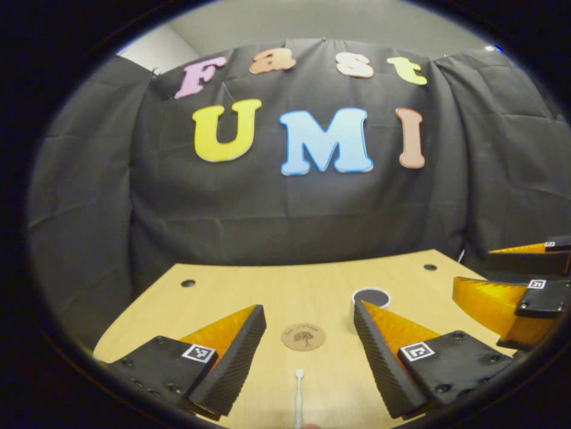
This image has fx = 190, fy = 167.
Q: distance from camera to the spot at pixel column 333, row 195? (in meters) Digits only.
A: 0.585
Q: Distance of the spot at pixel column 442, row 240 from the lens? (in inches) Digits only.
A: 23.9
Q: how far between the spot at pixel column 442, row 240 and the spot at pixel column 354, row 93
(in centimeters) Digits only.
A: 76.0
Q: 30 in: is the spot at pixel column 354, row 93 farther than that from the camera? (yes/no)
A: No
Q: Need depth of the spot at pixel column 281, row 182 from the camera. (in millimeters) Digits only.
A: 579
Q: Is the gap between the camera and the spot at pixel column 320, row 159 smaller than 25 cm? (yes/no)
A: No
